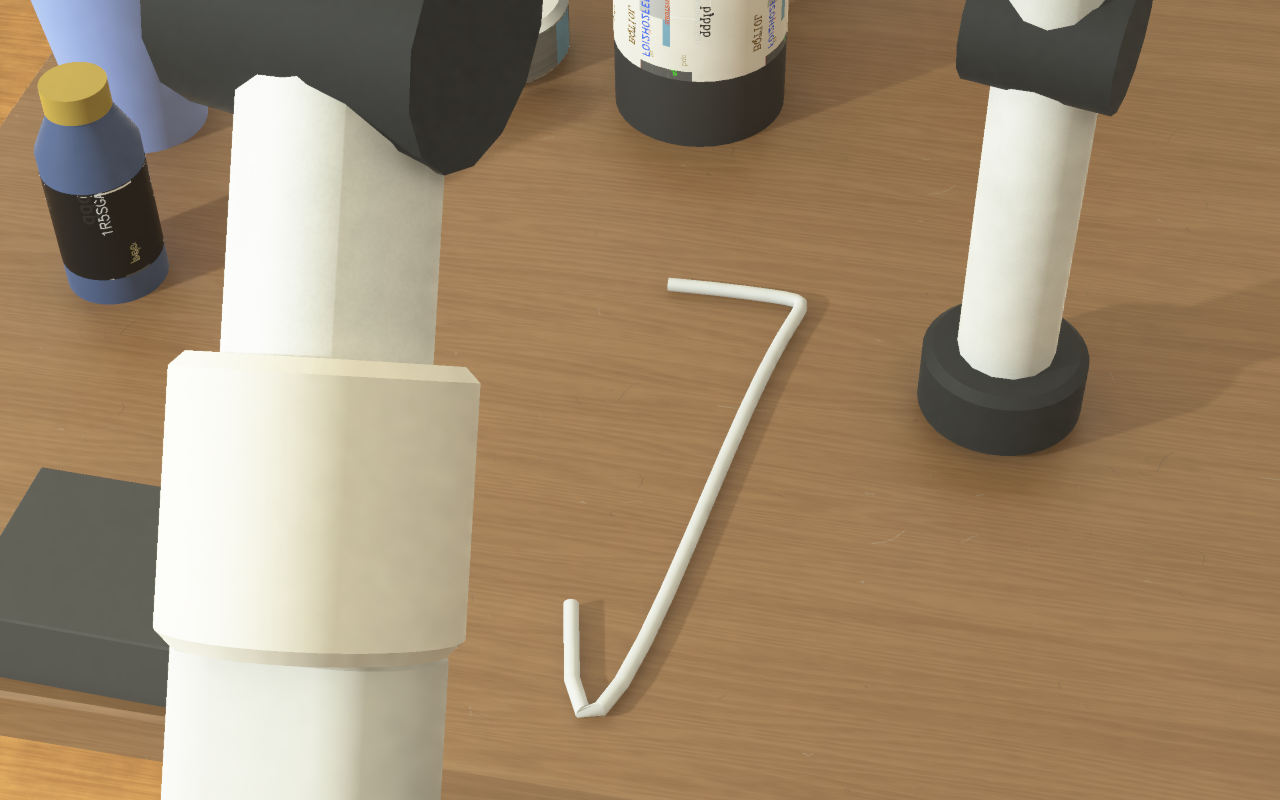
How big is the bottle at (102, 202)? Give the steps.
Real size: about 11.5 cm
Opposite edges: (66, 63), (128, 301)
Size in the image = sqrt((128 - 66)^2 + (301 - 63)^2) = 246 px
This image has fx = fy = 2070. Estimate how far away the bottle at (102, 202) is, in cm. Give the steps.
Depth = focal length * real size / size in the image = 2070 * 11.5 / 246 = 96.8 cm
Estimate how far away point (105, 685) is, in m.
0.80
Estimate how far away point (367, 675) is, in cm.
38.5
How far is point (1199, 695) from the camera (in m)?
0.80
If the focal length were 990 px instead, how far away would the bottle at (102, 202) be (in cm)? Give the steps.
Depth = focal length * real size / size in the image = 990 * 11.5 / 246 = 46.3 cm
